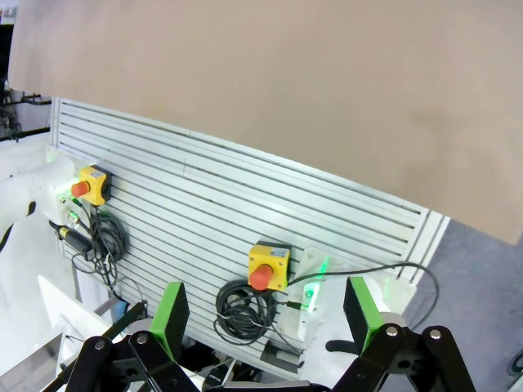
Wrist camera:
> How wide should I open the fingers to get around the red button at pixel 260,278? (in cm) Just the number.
3.5
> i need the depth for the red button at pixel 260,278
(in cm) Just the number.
52.0
